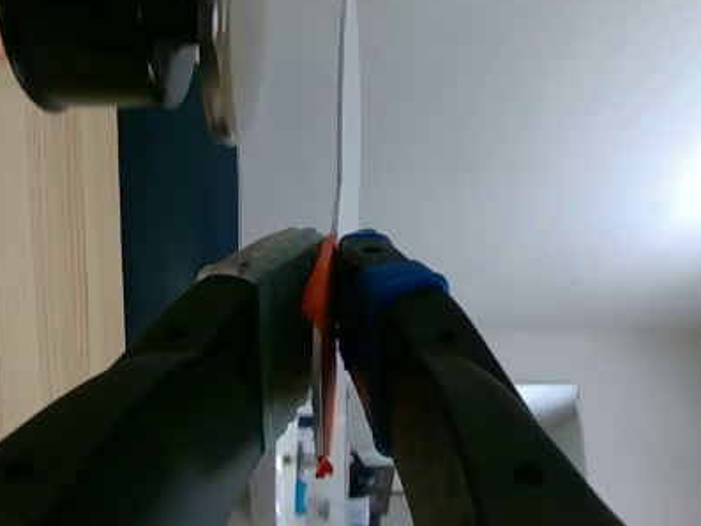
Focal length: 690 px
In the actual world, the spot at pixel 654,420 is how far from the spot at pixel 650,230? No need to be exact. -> approximately 1.0 metres
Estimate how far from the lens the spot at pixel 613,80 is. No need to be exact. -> approximately 1.4 metres
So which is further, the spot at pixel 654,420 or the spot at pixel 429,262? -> the spot at pixel 654,420
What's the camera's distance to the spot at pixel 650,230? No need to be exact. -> approximately 2.0 metres
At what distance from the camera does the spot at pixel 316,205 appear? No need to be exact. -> approximately 2.0 metres
